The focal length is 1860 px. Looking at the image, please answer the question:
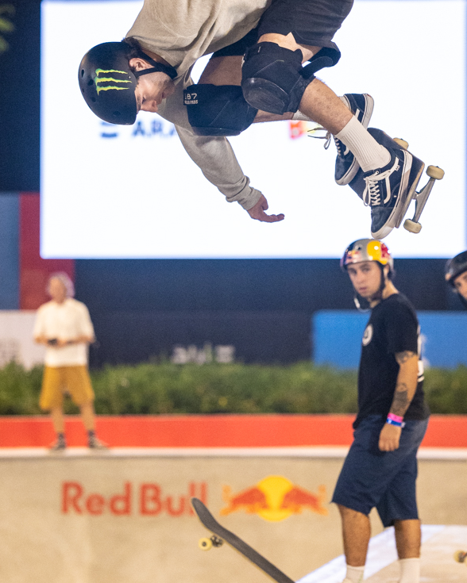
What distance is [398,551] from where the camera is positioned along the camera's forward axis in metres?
10.2

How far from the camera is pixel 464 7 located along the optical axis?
71.4 ft

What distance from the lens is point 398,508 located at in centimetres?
1022

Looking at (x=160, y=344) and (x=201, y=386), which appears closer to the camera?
(x=201, y=386)

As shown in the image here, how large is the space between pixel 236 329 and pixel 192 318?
647 mm

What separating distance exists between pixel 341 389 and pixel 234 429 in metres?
1.70

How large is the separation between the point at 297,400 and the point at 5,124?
8.27m

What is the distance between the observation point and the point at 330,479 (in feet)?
52.6

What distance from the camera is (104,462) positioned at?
16.4m

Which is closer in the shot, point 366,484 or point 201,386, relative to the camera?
point 366,484

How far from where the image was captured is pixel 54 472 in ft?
53.6

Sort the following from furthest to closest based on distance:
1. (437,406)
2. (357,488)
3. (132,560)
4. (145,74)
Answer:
(437,406) → (132,560) → (357,488) → (145,74)

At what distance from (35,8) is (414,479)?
1659 cm

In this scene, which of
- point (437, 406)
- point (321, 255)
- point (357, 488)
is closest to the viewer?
point (357, 488)

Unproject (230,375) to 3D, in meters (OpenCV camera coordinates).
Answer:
(-0.03, 0.94, 20.77)

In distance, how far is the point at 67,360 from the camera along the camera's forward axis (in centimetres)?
1807

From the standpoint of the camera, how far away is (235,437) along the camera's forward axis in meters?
18.7

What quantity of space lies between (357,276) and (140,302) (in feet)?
53.5

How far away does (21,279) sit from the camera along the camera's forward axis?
25.2 meters

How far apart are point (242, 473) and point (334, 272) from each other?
10137 mm

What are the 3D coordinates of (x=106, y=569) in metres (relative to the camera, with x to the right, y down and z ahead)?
(-1.08, 2.39, 15.97)

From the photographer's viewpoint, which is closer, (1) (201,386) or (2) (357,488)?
(2) (357,488)

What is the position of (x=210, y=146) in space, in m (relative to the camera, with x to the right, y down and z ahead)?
(-0.08, -0.53, 6.70)
